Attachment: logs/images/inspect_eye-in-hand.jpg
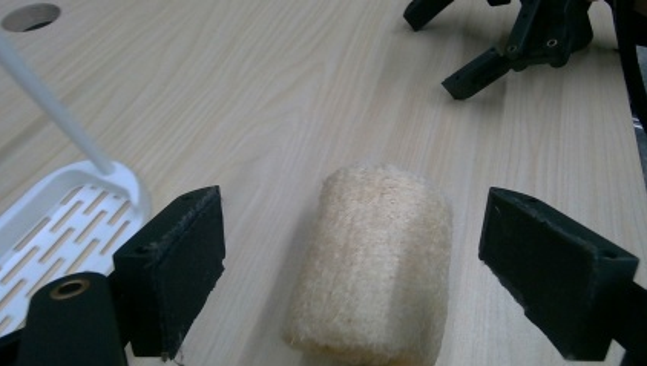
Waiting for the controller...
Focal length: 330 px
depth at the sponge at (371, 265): 11.8cm
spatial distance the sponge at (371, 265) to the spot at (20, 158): 24.4cm
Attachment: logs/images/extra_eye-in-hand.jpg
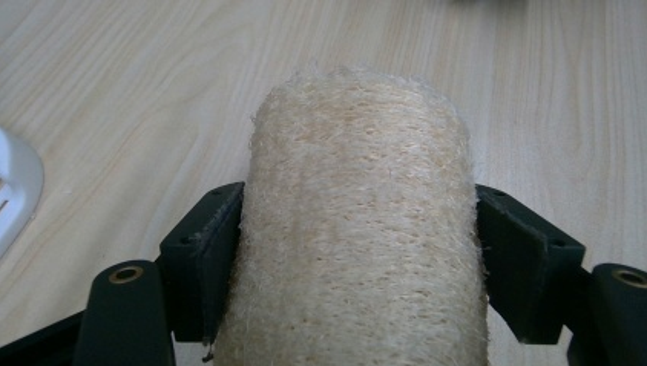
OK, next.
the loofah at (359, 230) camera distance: 5.5cm
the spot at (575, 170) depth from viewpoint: 13.9cm
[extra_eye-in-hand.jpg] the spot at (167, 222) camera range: 13.0cm
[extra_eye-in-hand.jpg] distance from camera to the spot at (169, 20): 17.9cm
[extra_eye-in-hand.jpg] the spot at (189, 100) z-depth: 15.6cm
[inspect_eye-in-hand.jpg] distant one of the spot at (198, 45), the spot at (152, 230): The spot at (198, 45)
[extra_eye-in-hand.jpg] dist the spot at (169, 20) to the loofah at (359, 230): 18.1cm
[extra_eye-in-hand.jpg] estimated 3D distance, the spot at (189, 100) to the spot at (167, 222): 6.0cm
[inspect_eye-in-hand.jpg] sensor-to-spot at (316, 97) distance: 25.5cm
